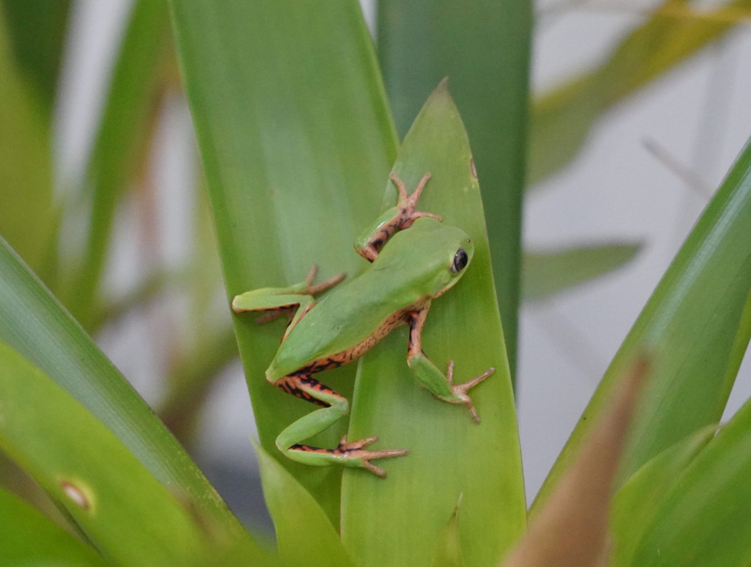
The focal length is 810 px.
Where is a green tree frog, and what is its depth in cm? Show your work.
Position in the image: (365, 322)
Edge pixels: (282, 451), (428, 173)
Size in pixels = √((428 - 282)² + (451 - 173)²) = 314 px
True size ≈ 5.2 cm
Depth = focal length × true size / size in pixels = 810 × 5.2 / 314 = 13.4 cm
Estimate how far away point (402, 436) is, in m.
0.117
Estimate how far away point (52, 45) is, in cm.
16.2
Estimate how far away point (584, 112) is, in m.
0.201
